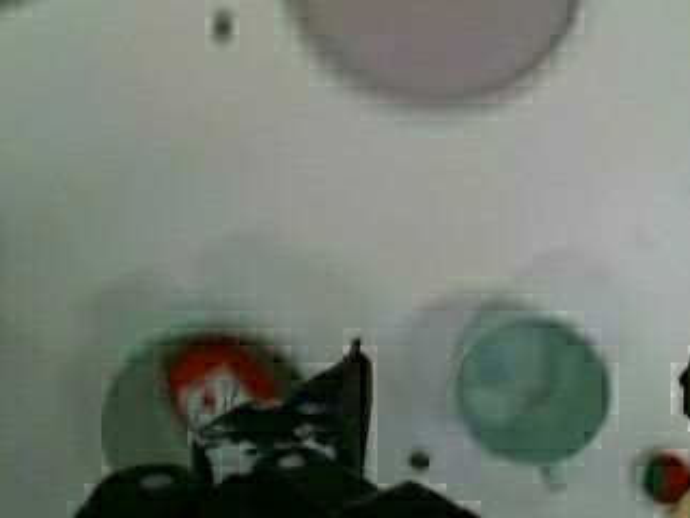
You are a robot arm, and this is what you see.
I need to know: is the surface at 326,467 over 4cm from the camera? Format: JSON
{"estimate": true}
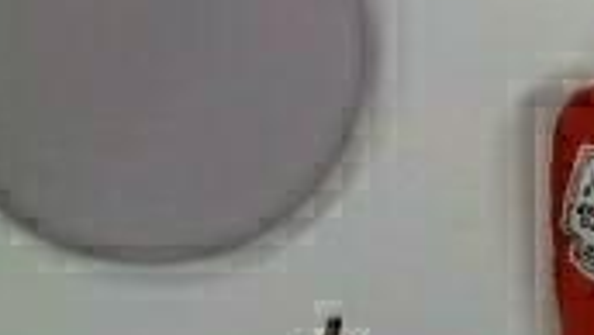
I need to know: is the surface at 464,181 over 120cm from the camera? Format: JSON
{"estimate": false}
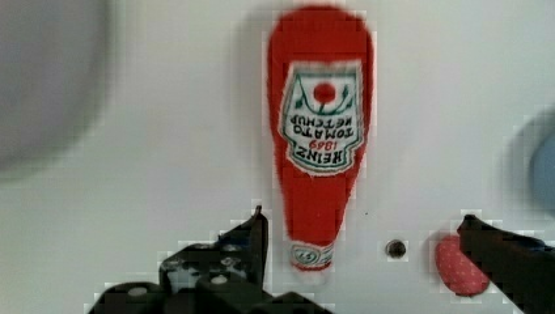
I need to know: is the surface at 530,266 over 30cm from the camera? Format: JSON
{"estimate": false}
